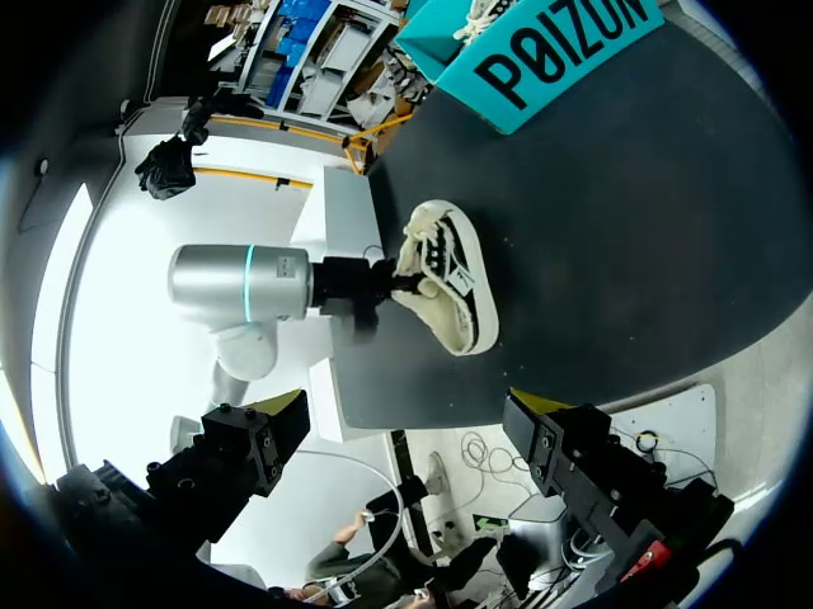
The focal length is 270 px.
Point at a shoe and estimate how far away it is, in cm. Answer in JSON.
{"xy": [473, 322], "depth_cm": 33.5}
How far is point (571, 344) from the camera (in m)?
0.27
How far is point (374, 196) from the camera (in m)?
0.68
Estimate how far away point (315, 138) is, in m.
2.05
